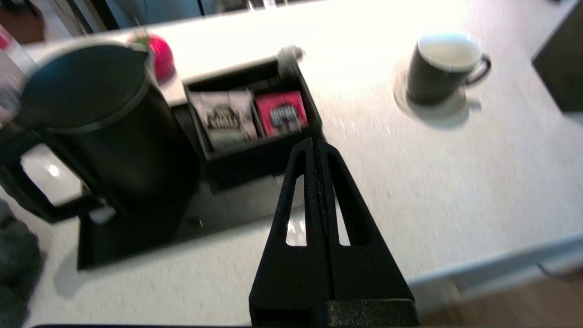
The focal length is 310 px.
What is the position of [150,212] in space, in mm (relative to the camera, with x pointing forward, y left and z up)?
(419, 195, -67)

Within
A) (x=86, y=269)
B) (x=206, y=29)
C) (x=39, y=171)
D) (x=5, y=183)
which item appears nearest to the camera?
(x=5, y=183)

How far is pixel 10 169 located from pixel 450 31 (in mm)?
564

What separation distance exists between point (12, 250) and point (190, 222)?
0.659ft

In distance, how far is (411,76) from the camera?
493mm

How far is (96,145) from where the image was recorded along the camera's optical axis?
0.974 ft

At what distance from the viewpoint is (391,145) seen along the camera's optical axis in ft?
1.564

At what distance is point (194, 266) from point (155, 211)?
0.095 m

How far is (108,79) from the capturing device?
0.984 ft

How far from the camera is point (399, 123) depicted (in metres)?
0.499

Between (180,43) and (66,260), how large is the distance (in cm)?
43.0

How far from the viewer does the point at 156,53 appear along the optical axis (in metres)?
0.523

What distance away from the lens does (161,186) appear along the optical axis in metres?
0.392

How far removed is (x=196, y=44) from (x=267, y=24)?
148 millimetres

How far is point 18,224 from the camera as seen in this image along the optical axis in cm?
40.0

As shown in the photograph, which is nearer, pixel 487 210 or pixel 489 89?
pixel 487 210

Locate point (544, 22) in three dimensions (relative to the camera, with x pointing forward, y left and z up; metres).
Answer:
(0.589, -0.483, 0.270)

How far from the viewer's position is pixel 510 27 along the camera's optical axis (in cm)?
58.5

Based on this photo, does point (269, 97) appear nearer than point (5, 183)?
No

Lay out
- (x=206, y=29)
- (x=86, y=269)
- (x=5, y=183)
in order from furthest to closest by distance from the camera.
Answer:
1. (x=206, y=29)
2. (x=86, y=269)
3. (x=5, y=183)

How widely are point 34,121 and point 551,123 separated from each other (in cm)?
68.4

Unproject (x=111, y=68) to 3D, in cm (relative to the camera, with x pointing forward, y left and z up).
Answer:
(30.7, 18.2, 9.6)

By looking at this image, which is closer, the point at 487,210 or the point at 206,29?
the point at 487,210
